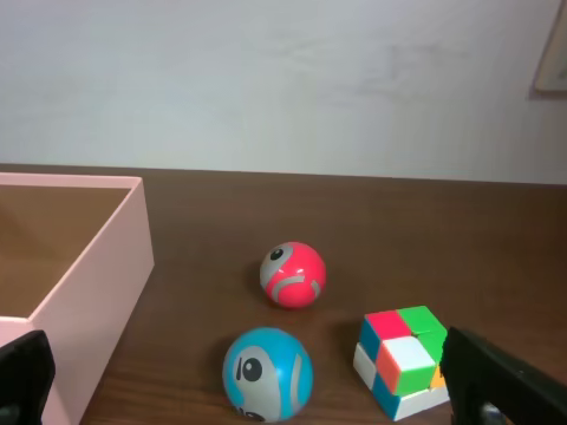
**Question:** Is 7.4 inches forward too short, in the sense that the gripper's fingertips would stop short of the blue ball? (yes/no)
**Answer:** no

**Question:** Across the image, toward the blue ball, which way does the colour cube @ (402, 337) need to go? Left or right?
**Answer:** left

**Question:** Is 8 inches forward too far, in the sense that the gripper's fingertips would go past the colour cube @ (402, 337)? (yes/no)
**Answer:** yes

